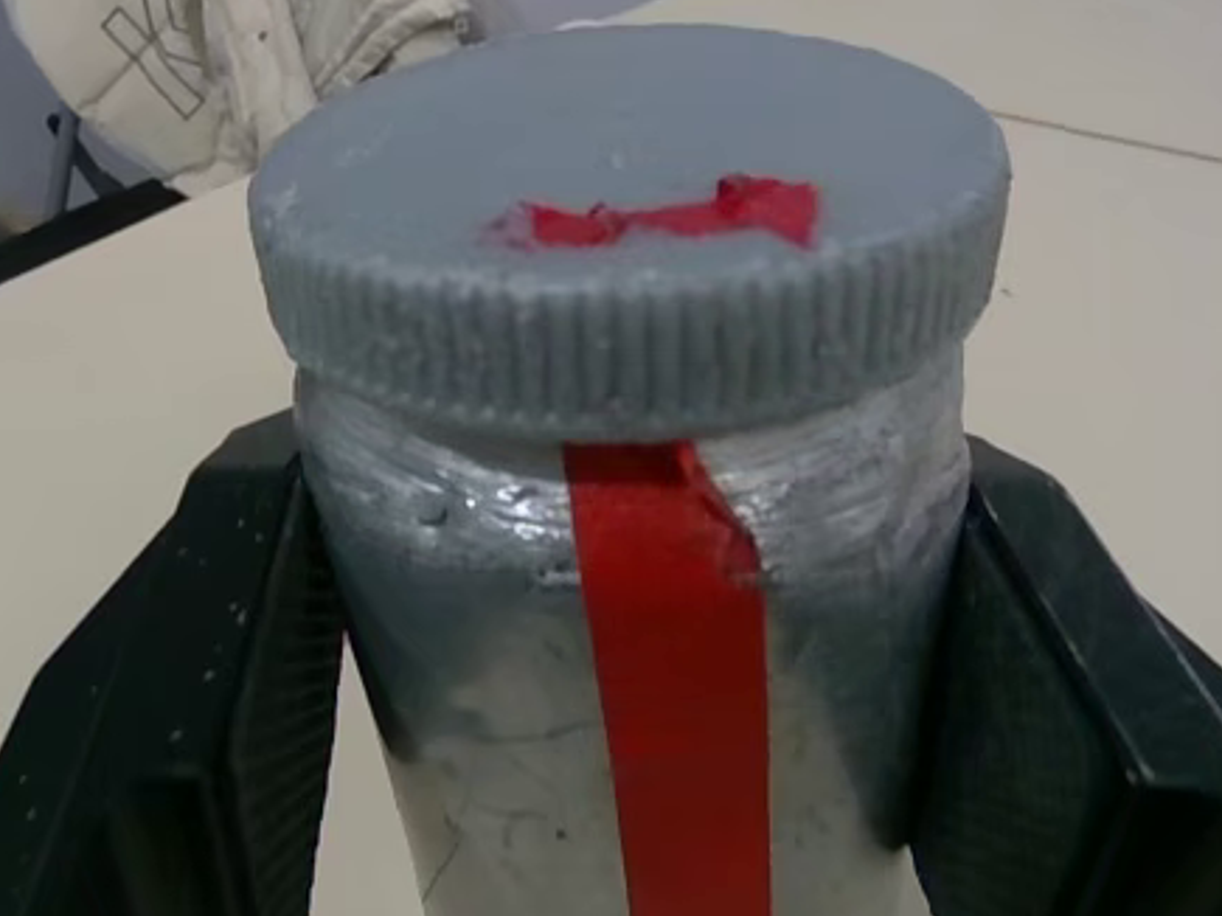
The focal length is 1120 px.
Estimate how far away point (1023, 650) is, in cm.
6.4
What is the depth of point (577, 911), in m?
0.07
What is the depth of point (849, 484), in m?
0.06
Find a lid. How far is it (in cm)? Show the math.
Pixel: (633, 226)
Edges: (254, 233), (998, 233)
Apparent size = 998 - 254 = 744 px
True size ~ 4.2 cm
Depth = focal length * true size / apparent size = 1120 * 4.2 / 744 = 6.3 cm
